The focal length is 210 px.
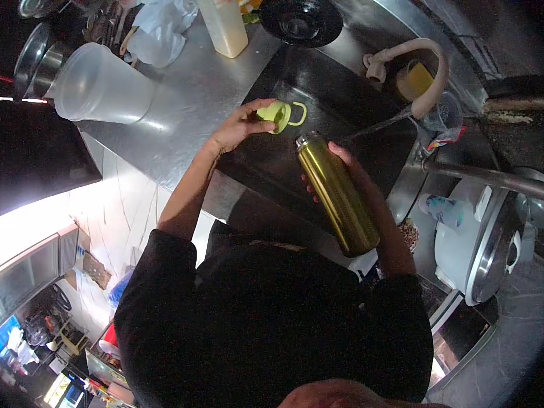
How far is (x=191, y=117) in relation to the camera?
0.448 m

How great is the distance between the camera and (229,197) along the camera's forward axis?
51.5 centimetres

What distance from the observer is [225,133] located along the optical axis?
341 millimetres

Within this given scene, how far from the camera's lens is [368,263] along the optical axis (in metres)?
0.558

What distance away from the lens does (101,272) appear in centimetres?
169.5

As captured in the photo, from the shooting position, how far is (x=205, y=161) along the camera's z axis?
1.132 ft

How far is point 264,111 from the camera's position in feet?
1.198

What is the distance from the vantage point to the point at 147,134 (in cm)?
45.3

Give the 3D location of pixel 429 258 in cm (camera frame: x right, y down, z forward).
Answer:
(57.8, 19.9, 58.3)

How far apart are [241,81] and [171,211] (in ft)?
1.141

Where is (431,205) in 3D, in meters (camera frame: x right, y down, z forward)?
(0.453, 0.008, 0.462)

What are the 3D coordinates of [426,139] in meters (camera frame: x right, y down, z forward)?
(0.466, -0.188, 0.475)

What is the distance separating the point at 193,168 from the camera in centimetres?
34.2
